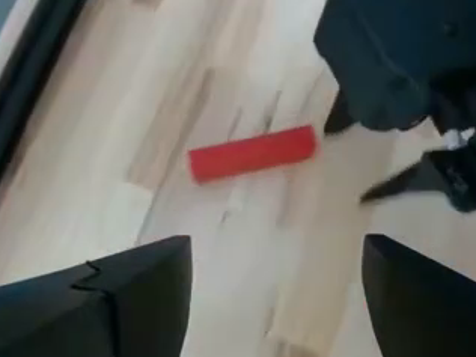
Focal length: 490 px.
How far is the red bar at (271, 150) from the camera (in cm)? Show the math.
Actual size ~ 7.6 cm
Opposite edges: (190, 168), (315, 141)
Apparent size = sqrt((315 - 190)**2 + (168 - 141)**2) = 128 px
Distance = focal length * actual size / apparent size = 490 * 7.6 / 128 = 29.1 cm
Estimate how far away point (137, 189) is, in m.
0.304
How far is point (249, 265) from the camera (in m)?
0.293
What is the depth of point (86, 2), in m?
0.332
